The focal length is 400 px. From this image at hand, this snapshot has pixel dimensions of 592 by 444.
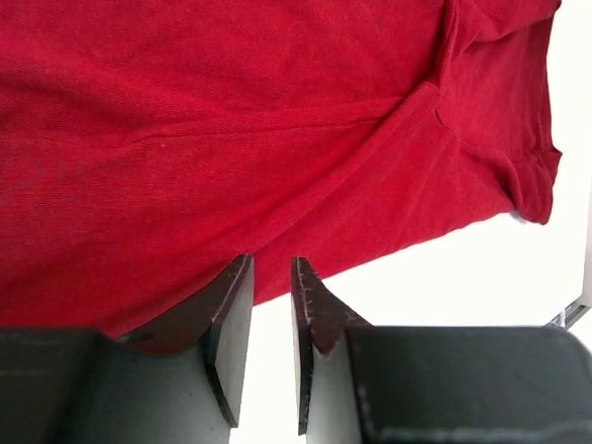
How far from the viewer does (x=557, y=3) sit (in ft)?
1.303

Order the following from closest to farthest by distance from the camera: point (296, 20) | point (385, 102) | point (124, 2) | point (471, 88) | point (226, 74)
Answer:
point (124, 2)
point (226, 74)
point (296, 20)
point (385, 102)
point (471, 88)

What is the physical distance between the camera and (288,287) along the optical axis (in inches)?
7.92

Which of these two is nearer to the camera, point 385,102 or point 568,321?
point 385,102

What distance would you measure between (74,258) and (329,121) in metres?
0.142

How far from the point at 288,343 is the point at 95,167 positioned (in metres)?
0.130

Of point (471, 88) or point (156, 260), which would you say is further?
point (471, 88)

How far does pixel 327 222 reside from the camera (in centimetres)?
21.6

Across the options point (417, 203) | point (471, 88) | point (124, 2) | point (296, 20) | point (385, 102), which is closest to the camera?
point (124, 2)

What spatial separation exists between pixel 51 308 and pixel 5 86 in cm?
7.3

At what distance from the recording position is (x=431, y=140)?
0.914 feet

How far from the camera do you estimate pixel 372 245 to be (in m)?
0.245

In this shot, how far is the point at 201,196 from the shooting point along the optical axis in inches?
6.60

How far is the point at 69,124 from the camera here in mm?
133

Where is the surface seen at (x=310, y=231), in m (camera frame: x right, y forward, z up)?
(0.008, 0.209, -0.005)

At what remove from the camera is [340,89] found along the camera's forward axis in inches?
8.67

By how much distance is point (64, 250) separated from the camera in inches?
5.29

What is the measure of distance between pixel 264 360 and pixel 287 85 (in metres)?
0.139

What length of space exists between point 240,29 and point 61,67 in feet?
0.258

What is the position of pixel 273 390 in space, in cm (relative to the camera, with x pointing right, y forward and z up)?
(-1.2, 20.9, -8.9)

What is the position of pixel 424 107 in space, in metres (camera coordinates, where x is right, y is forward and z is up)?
(0.085, 0.263, 0.076)

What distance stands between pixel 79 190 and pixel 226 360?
9.0cm

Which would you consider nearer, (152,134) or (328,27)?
(152,134)
